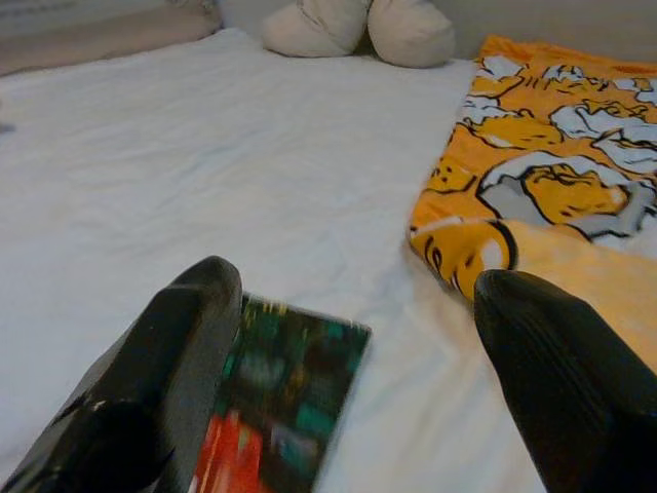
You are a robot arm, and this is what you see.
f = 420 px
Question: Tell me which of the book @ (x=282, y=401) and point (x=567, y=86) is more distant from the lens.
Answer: point (x=567, y=86)

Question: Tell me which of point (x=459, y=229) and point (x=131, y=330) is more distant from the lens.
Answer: point (x=459, y=229)

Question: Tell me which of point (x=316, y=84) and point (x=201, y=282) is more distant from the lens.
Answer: point (x=316, y=84)

